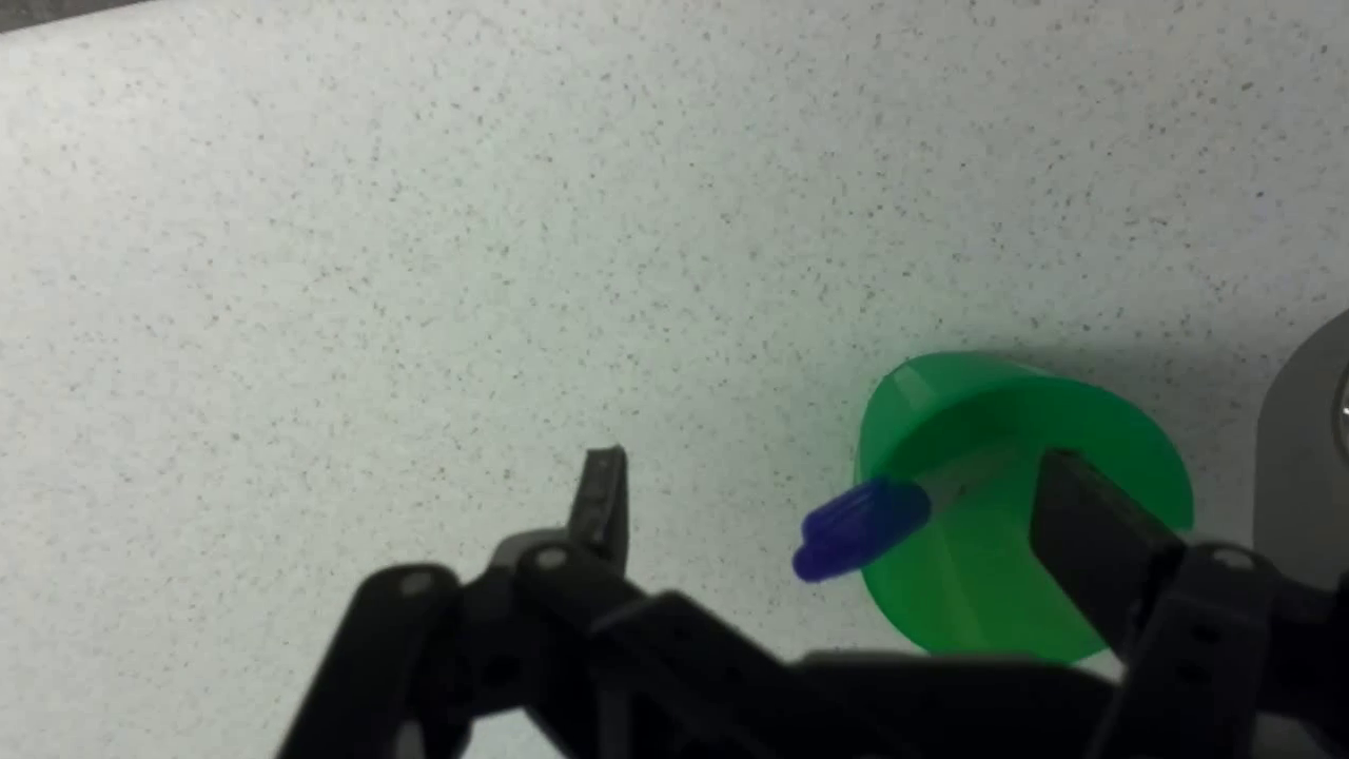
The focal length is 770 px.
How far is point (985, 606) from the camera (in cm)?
20.6
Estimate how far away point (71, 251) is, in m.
0.272
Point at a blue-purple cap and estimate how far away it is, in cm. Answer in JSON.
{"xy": [863, 527], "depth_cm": 16.1}
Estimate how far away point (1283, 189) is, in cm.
23.2
